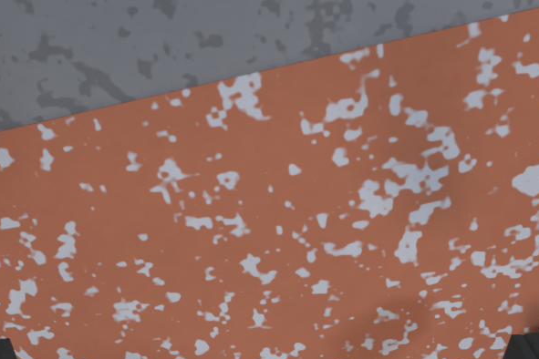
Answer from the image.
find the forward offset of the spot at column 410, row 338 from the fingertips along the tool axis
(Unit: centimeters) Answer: roughly 3 cm
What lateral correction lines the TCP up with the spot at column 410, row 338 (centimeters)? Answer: 4 cm right
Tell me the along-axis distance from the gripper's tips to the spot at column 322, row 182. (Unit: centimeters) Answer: roughly 3 cm
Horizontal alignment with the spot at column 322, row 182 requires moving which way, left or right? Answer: right
